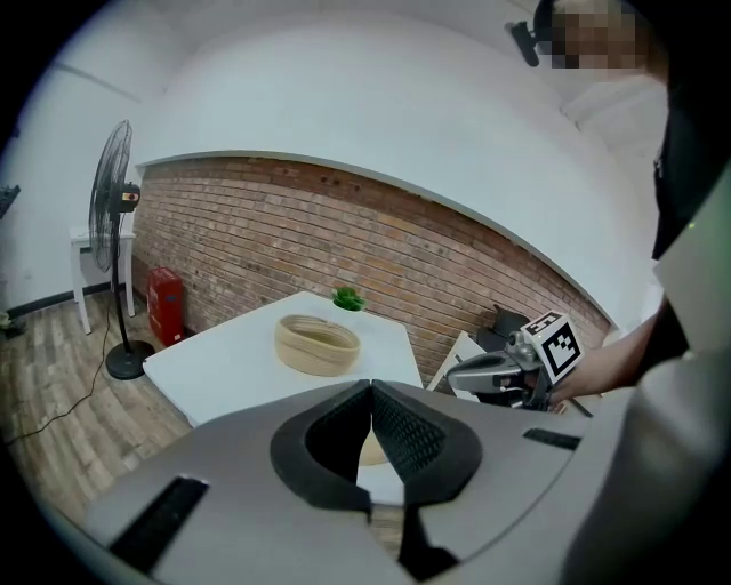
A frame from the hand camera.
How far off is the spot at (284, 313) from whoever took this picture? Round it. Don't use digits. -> Sixty-two centimetres.
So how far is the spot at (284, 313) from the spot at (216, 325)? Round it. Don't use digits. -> Ninety-three centimetres.
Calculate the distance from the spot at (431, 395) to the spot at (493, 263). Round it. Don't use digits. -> One hundred eleven centimetres.
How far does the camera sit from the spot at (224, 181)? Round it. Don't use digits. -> Eighty-four centimetres.
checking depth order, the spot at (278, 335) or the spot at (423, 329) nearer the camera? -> The spot at (278, 335).
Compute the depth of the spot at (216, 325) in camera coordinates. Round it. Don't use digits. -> One hundred three centimetres.
